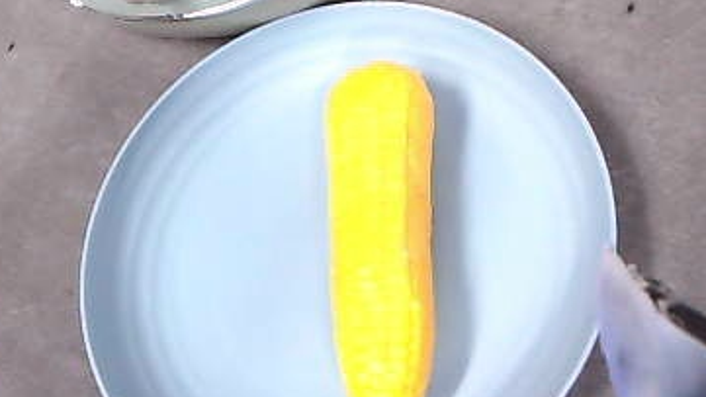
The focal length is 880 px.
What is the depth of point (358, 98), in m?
0.33
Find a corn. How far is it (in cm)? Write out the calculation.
Location: (382, 118)
Edges: (331, 244), (429, 244)
Apparent span = 429 - 331 = 98 px
Physical span ≈ 3.4 cm
Distance = focal length · physical span / apparent span = 880 · 3.4 / 98 = 30.5 cm
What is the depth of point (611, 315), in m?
0.12
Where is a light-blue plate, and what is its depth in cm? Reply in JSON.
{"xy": [202, 290], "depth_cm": 35.0}
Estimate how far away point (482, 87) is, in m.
0.35
